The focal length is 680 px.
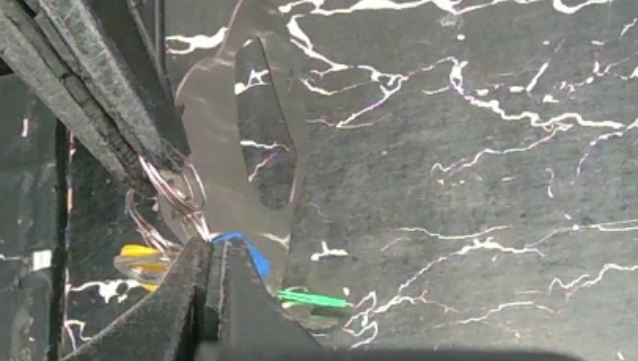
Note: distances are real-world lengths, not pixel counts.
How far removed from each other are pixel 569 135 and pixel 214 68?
176 millimetres

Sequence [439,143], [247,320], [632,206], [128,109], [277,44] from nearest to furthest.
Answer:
1. [247,320]
2. [128,109]
3. [632,206]
4. [439,143]
5. [277,44]

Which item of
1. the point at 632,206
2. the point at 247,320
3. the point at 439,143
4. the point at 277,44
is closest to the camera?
the point at 247,320

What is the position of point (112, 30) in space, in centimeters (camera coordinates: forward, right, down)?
(12.3, -3.8, -2.8)

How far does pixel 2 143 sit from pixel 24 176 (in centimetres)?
2.7

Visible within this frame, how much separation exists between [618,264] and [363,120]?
0.127 m

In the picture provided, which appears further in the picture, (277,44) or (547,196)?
(277,44)

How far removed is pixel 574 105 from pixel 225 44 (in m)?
0.174

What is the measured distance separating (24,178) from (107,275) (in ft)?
0.260

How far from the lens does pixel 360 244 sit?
31.3 cm

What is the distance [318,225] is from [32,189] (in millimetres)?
157

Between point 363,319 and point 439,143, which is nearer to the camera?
point 363,319

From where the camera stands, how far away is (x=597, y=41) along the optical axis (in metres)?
0.329

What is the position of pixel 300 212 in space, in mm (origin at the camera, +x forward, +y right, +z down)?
(323, -9, 15)

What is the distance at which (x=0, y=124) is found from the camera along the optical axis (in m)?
0.370

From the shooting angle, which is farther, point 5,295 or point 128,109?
point 5,295

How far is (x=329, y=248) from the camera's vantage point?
1.035 ft

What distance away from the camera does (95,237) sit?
33.4cm

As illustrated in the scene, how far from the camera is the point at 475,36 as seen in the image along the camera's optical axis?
340 mm

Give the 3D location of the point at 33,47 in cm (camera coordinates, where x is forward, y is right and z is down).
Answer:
(11.8, -5.1, -2.4)

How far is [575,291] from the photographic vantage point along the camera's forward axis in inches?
11.56

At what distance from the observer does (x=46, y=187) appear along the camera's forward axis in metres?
0.351

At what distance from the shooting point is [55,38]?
0.386 feet
